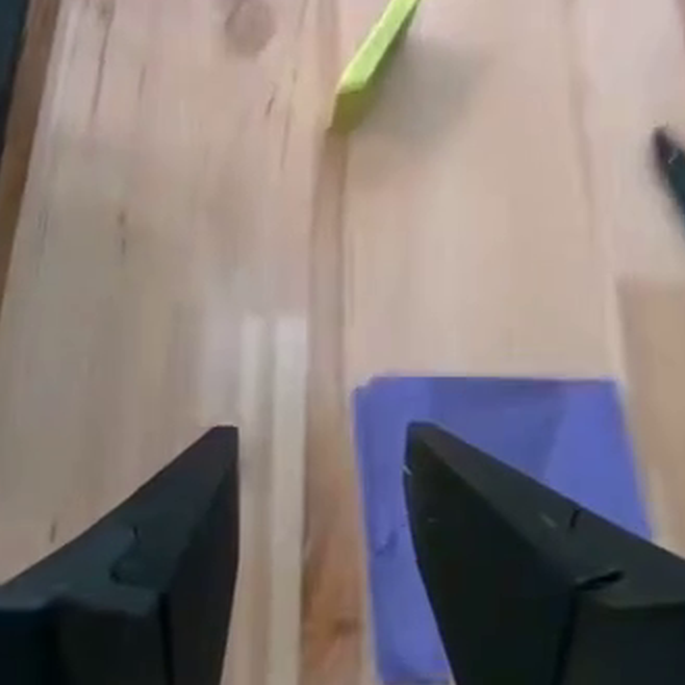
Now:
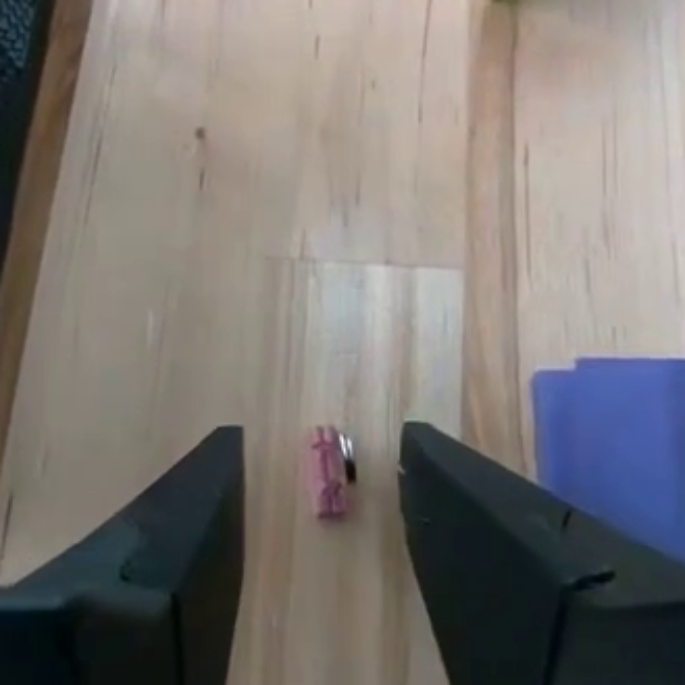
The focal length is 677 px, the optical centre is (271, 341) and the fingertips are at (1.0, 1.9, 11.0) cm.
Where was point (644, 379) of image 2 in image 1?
[419, 390]
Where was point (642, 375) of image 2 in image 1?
[418, 387]
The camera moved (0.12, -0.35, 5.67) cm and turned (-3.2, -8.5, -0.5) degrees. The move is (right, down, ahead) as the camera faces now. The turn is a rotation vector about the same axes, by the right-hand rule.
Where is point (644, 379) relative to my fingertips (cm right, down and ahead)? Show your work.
Same point in image 1: (419, 390)
Lens distortion: small
Corrected for the turn = (419, 390) rotated by (3.2, 8.5, 0.5) degrees = (528, 355)
Shift in x = 528 − 644 = -116 px
Pixels from centre = 528 − 271 = 257 px
Depth = (focal length × move right − pixels from centre × move ahead) / shift = (677 × 0.12 − 257 × 5.67) / (-116) = (81.24 − 1457.19) / (-116) = -1375.95 / (-116) = 11.9 cm
Right of the camera = (x − centre x) × depth / focal length = (644 − 271) × 11.9 / 677 = 6.6 cm
Down from the camera = (y − centre y) × depth / focal length = (379 − 341) × 11.9 / 677 = 0.7 cm
From the fingertips = (right, down, depth) − fingertips = (6.6, 0.7, 11.9) − (1.0, 1.9, 11.0) = (5.6, -1.2, 0.9) cm
Would the fingertips close on that exact spot? no
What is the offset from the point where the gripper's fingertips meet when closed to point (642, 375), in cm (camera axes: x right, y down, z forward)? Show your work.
Same point in image 1: (418, 387)
Lens distortion: small
Corrected for the turn = (418, 387) rotated by (3.2, 8.5, 0.5) degrees = (527, 352)
Shift in x = 527 − 642 = -115 px
Pixels from centre = 527 − 271 = 256 px
Depth = (focal length × move right − pixels from centre × move ahead) / shift = (677 × 0.12 − 256 × 5.67) / (-115) = (81.24 − 1451.52) / (-115) = -1370.28 / (-115) = 11.9 cm
Right of the camera = (x − centre x) × depth / focal length = (642 − 271) × 11.9 / 677 = 6.5 cm
Down from the camera = (y − centre y) × depth / focal length = (375 − 341) × 11.9 / 677 = 0.6 cm
From the fingertips = (right, down, depth) − fingertips = (6.5, 0.6, 11.9) − (1.0, 1.9, 11.0) = (5.5, -1.3, 0.9) cm
Would the fingertips close on that exact spot? no
